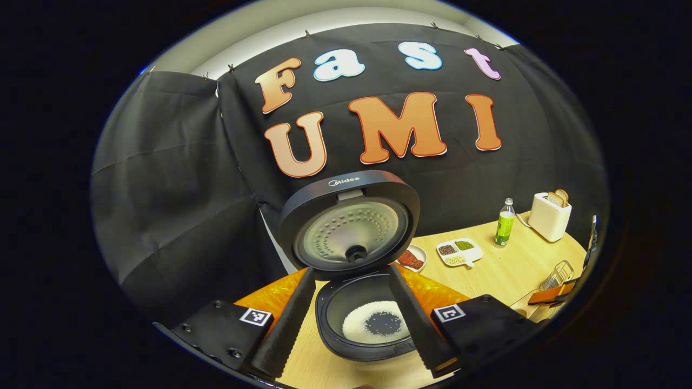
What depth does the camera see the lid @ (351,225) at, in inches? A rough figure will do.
10 in

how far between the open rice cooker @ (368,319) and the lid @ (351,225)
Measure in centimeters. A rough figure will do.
27 cm

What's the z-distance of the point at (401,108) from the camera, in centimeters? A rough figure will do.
56 cm

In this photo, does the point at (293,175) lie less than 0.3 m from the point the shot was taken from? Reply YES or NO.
NO

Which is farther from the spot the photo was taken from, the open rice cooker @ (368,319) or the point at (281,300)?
the open rice cooker @ (368,319)

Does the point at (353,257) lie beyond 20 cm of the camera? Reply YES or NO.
YES

